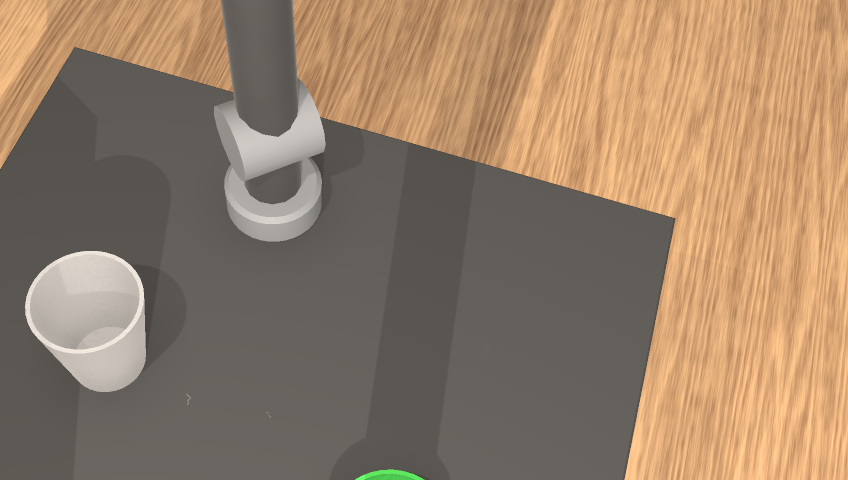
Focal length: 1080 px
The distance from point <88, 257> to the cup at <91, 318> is 7.3 centimeters.
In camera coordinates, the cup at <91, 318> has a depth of 79.9 centimeters.
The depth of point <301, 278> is 85.3 centimeters.
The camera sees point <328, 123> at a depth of 93.2 centimeters.
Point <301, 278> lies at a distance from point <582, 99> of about 127.1 centimeters.
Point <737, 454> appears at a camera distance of 169.0 centimeters.
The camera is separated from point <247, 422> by 78.9 centimeters.
